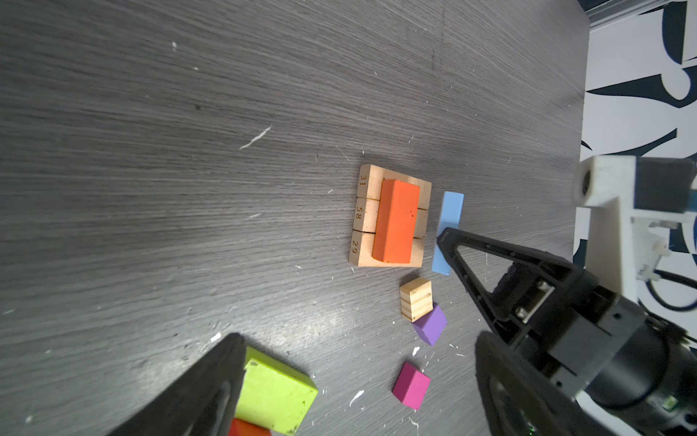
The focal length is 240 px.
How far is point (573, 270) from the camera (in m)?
0.139
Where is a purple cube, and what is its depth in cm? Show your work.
Location: (429, 326)
Opposite edges: (419, 337), (444, 314)
Size in pixels = √((444 − 419)² + (337 − 314)²) = 34 px
True size ≈ 3.3 cm
Distance from the camera = focal length × true size ÷ size in pixels = 240 × 3.3 ÷ 34 = 23.3 cm
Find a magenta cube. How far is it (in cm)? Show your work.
Location: (412, 383)
Opposite edges: (397, 379), (426, 392)
Size in pixels = √((426 − 397)² + (392 − 379)²) = 32 px
True size ≈ 3.2 cm
Distance from the camera = focal length × true size ÷ size in pixels = 240 × 3.2 ÷ 32 = 24.0 cm
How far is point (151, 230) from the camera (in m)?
0.127
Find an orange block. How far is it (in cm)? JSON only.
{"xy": [398, 208], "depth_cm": 18.7}
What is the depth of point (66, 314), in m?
0.111
